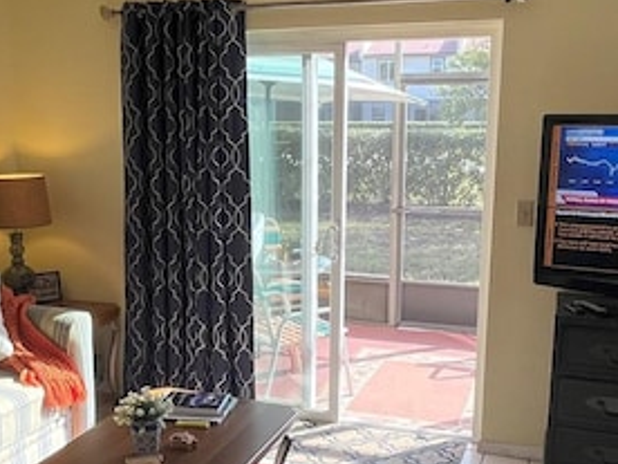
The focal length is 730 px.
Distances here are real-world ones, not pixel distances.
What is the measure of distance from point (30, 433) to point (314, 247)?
1.59 meters

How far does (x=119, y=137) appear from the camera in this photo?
3.77 metres

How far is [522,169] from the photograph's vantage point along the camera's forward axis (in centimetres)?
319

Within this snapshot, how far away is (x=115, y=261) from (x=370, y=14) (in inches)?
71.9

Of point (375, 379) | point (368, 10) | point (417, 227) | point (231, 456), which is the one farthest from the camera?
point (417, 227)

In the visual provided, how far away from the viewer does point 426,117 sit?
5416 millimetres

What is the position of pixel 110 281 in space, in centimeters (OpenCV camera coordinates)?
(-108, 27, 391)

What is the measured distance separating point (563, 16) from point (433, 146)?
237cm

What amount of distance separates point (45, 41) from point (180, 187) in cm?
112

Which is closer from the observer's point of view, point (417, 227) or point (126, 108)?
point (126, 108)

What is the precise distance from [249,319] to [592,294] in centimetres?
157

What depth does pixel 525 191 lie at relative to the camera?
3191mm

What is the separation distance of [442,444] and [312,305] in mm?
923

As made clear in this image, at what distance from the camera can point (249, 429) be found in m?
2.50

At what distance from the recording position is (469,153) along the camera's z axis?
5.37 m

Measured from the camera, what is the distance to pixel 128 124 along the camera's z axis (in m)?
3.59

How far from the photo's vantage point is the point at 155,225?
3.62m

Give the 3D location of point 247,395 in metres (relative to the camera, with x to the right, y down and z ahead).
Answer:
(-0.31, 0.82, 3.58)

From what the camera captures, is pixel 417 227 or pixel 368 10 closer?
pixel 368 10

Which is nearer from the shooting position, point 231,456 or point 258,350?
point 231,456

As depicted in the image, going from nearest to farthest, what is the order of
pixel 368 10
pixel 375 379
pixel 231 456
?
pixel 231 456
pixel 368 10
pixel 375 379

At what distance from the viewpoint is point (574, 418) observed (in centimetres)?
279

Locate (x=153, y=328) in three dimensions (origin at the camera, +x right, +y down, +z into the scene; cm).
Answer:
(-80, 50, 369)
